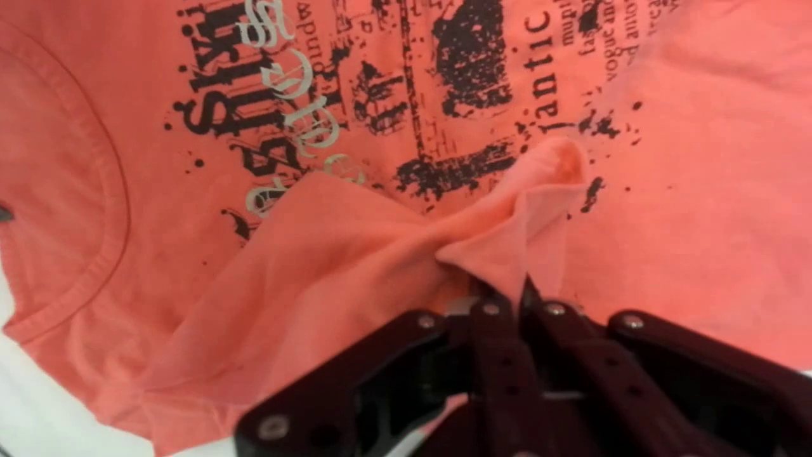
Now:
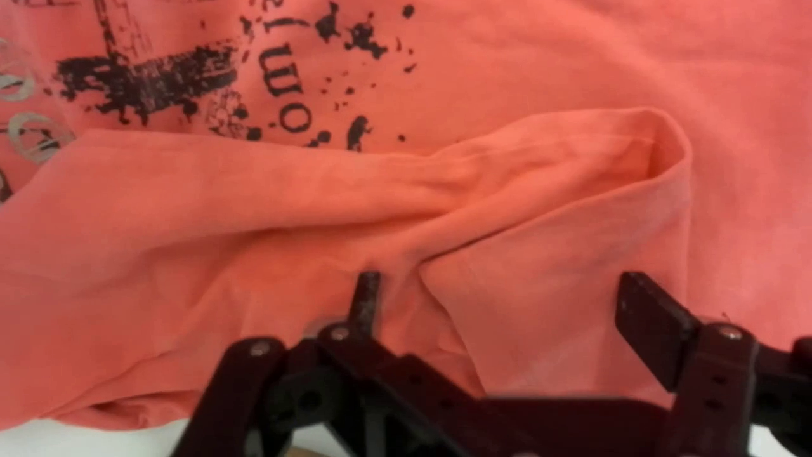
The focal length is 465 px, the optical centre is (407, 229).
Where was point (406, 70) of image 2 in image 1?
[633, 143]
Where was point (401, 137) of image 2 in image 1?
[627, 188]
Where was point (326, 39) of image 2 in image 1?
[582, 132]
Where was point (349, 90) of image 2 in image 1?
[591, 161]
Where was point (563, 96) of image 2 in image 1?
[749, 148]
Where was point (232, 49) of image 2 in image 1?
[508, 144]
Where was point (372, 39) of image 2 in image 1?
[609, 126]
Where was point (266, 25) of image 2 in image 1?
[543, 128]
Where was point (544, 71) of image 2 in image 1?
[735, 133]
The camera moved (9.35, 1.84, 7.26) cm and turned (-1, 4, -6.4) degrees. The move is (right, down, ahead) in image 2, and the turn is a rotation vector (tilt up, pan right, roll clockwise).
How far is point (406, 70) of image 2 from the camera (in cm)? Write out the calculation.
In image 1: (633, 143)
Lens distortion: small
With the camera's turn undone = (633, 143) rotated by (1, -4, 6.4) degrees = (603, 161)
Parallax in x = 603 - 406 = 197 px
Pixels from centre = 603 - 407 = 196 px
Depth = (focal length · move right - pixels from centre · move ahead) / parallax = (465 · 9.35 - 196 · 7.26) / 197 = (4347.75 - 1422.96) / 197 = 2924.79 / 197 = 14.8 cm
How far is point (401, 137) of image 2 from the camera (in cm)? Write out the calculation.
In image 1: (627, 188)
Lens distortion: small
With the camera's turn undone = (627, 188) rotated by (1, -4, 6.4) degrees = (592, 203)
Parallax in x = 592 - 401 = 191 px
Pixels from centre = 592 - 407 = 185 px
Depth = (focal length · move right - pixels from centre · move ahead) / parallax = (465 · 9.35 - 185 · 7.26) / 191 = (4347.75 - 1343.1) / 191 = 3004.65 / 191 = 15.7 cm
